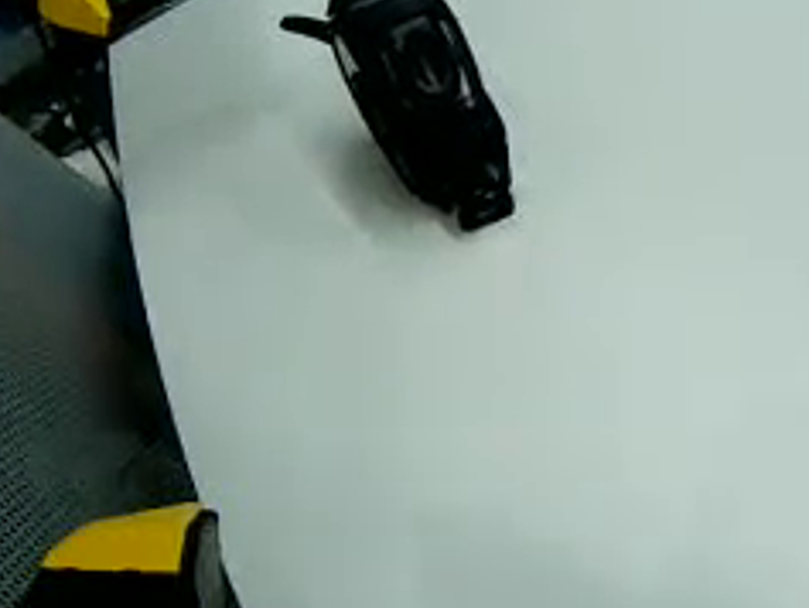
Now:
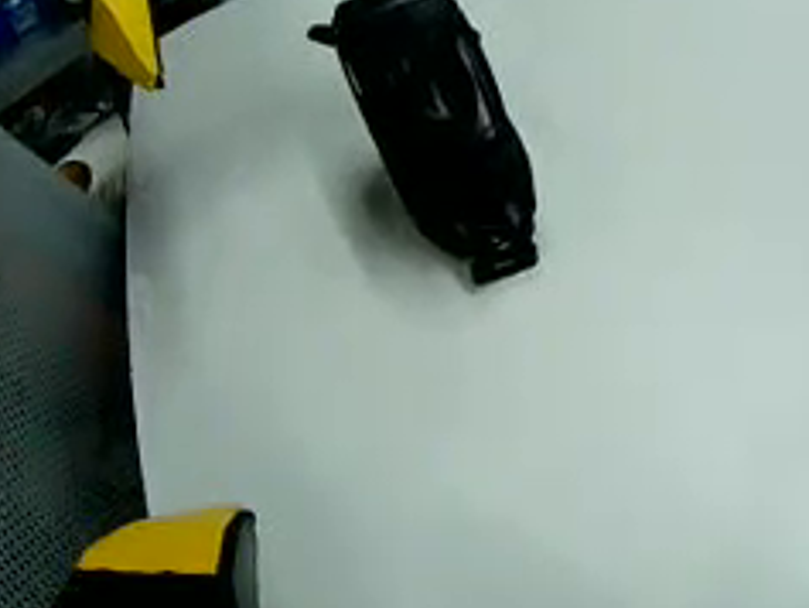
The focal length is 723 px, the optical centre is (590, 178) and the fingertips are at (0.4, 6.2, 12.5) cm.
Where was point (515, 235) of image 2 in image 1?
[496, 188]
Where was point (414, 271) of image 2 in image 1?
[400, 225]
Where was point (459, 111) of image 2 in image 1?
[447, 84]
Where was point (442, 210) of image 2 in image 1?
[429, 171]
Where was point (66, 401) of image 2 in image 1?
[90, 374]
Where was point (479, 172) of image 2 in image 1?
[462, 138]
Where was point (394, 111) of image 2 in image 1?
[387, 86]
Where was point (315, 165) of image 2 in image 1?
[298, 134]
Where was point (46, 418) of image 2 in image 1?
[72, 391]
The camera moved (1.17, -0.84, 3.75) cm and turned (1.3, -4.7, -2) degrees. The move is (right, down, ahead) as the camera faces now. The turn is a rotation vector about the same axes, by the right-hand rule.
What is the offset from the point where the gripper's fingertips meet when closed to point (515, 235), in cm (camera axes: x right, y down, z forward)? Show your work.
In image 1: (496, 188)
Lens distortion: small
Without the rotation = (496, 188) rotated by (-1.3, 4.7, 2) degrees = (555, 202)
Shift in x = 555 - 515 = 40 px
Pixels from centre = 555 - 590 = -35 px
Depth = (focal length · move right - pixels from centre · move ahead) / shift = (723 · 1.17 - (-35) · 3.75) / 40 = (845.91 - (-131.25)) / 40 = 977.16 / 40 = 24.4 cm
Right of the camera = (x - centre x) · depth / focal length = (515 - 590) · 24.4 / 723 = -2.5 cm
Down from the camera = (y - centre y) · depth / focal length = (235 - 178) · 24.4 / 723 = 1.9 cm
Offset = (right, down, depth) - fingertips = (-2.5, 1.9, 24.4) - (0.4, 6.2, 12.5) = (-2.9, -4.3, 11.9) cm
Would closing now pinch that exact spot? no
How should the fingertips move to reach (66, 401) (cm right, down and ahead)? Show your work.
In image 1: (90, 374)
Lens distortion: too large to triangulate
Depth by eye ≈ 21.3 cm
Right of the camera ≈ -20.0 cm
Down from the camera ≈ 8.5 cm
Offset = (right, down, depth) - fingertips = (-20.0, 8.5, 21.3) - (0.4, 6.2, 12.5) = (-20.4, 2.3, 8.8) cm
Would closing now pinch that exact spot? no
